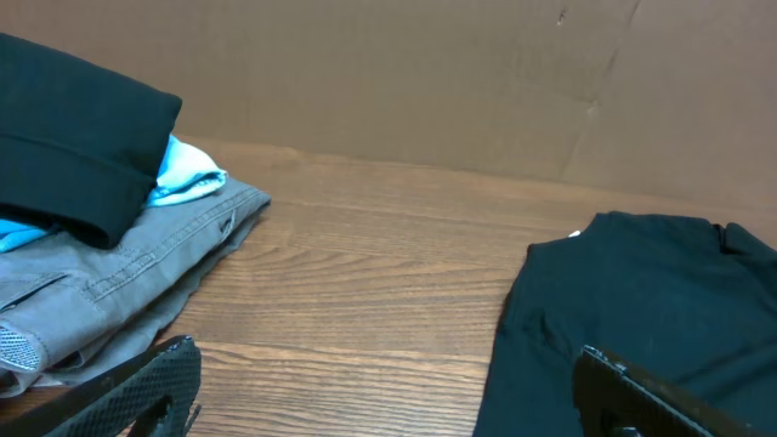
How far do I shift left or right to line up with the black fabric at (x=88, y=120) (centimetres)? 21.9 to the left
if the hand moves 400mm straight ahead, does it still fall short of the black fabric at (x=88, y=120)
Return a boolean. false
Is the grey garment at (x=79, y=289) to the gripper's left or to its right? left
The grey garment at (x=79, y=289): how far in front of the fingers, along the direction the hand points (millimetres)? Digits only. 105
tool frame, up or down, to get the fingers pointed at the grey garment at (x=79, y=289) down
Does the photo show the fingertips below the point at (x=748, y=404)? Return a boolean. false
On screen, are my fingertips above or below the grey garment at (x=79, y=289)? below
